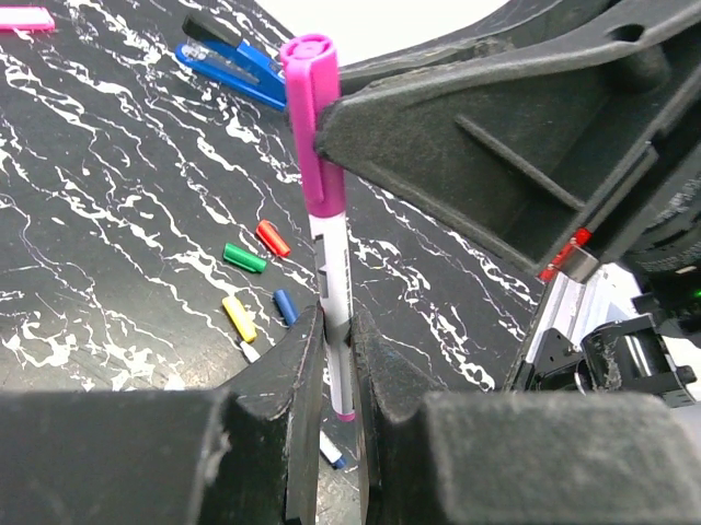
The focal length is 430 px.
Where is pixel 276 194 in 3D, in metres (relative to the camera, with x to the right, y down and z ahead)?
(-0.072, -0.078, 0.471)

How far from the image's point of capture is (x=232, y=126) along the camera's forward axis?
0.498 meters

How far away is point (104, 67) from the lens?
18.26 inches

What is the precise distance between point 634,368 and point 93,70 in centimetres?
60.1

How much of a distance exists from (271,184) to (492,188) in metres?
0.380

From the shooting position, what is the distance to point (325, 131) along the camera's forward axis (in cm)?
9.2

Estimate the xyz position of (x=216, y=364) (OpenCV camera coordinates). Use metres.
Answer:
(-0.102, 0.080, 0.346)

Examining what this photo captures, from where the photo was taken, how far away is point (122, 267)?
1.166 ft

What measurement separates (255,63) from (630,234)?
482mm

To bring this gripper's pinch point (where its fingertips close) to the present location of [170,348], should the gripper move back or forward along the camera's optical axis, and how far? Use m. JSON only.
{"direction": "forward", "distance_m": 0.188}

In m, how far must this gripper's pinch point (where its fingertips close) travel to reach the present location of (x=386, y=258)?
0.344

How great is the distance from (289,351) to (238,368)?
0.875 feet

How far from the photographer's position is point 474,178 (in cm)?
11.7

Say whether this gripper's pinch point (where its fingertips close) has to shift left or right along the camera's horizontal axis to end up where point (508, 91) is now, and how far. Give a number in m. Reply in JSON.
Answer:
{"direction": "right", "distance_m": 0.043}

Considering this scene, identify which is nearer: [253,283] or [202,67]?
[253,283]

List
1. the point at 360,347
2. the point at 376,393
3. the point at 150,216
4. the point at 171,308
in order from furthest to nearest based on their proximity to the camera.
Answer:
the point at 150,216 → the point at 171,308 → the point at 360,347 → the point at 376,393

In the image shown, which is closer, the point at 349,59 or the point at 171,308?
the point at 171,308

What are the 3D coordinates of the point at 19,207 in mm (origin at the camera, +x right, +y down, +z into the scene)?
(-264, -47, 346)

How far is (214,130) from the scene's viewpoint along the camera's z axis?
0.482 meters

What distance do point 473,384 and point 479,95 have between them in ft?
1.289

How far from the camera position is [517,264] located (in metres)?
0.126

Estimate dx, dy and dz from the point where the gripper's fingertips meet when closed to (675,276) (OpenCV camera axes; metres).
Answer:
(0.166, -0.013, 0.061)

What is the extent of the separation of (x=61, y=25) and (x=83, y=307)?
0.349 metres

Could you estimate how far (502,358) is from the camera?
1.580ft

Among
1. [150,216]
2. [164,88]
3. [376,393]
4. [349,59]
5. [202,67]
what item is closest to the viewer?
[376,393]

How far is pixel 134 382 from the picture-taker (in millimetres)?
314

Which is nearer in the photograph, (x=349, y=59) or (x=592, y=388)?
(x=592, y=388)
